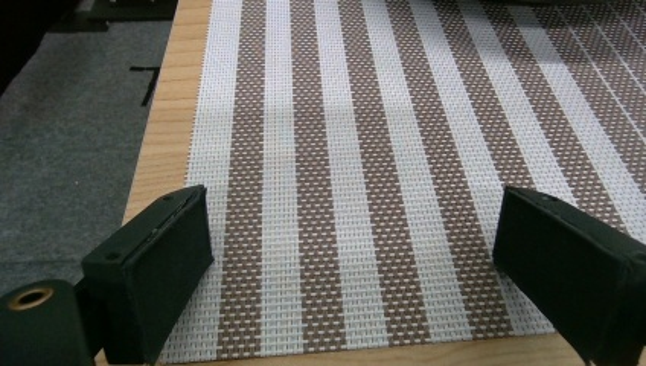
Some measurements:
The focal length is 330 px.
Please report the distance between the lens and the surface at (497,19). Use m. -> 0.151 meters
Give an estimate of the distance between the surface at (204,276) and the surface at (247,99). Use m. -> 0.068 meters
How far does the camera sit from the surface at (204,276) (m)? -> 0.097 meters
Please give distance of the surface at (521,176) from the surface at (604,171). Use m. -> 0.029 meters
Which of these is closer to the viewer: the surface at (247,99) or the surface at (287,200)? -> The surface at (287,200)
Report the point-to-point distance between the surface at (497,19) and the surface at (287,200). Use m. -> 0.130 meters
